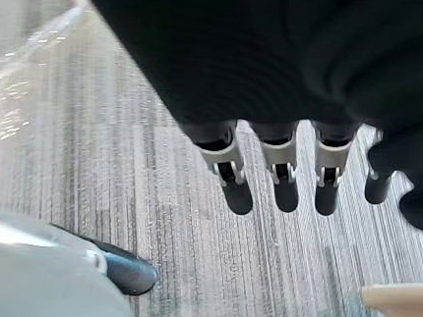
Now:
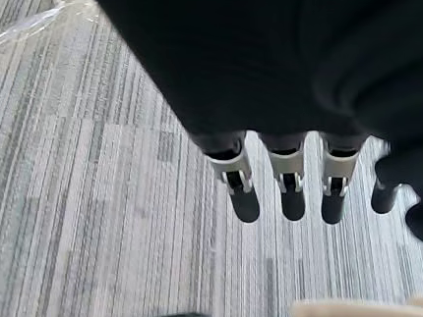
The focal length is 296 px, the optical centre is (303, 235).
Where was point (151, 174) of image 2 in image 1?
[207, 175]
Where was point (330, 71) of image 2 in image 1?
on the gripper
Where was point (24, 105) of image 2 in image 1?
[71, 116]
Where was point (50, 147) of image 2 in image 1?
[108, 157]
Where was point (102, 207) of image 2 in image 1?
[170, 212]
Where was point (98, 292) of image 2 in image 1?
[182, 295]
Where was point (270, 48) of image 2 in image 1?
on the gripper
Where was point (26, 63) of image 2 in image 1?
[64, 70]
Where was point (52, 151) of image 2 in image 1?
[110, 161]
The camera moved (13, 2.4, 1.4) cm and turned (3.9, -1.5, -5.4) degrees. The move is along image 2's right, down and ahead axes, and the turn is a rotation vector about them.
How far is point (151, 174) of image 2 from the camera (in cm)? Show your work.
In image 1: (207, 175)
Lens distortion: small
With the camera's turn undone = (207, 175) rotated by (-3.9, 1.5, 5.4) degrees = (222, 188)
Shift in x = 222 − 151 = 71 px
Pixels from centre = 222 − 303 = -81 px
Depth = (focal length × move right − pixels from centre × move ahead) ÷ shift = (296 × 13 − (-81) × 1.4) ÷ 71 = (3848 − (-113.4)) ÷ 71 = 3961.4 ÷ 71 = 55.8 cm
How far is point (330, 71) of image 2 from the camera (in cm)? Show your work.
In image 1: it moves with the camera, so can't triangulate
Depth ≈ 6.4 cm
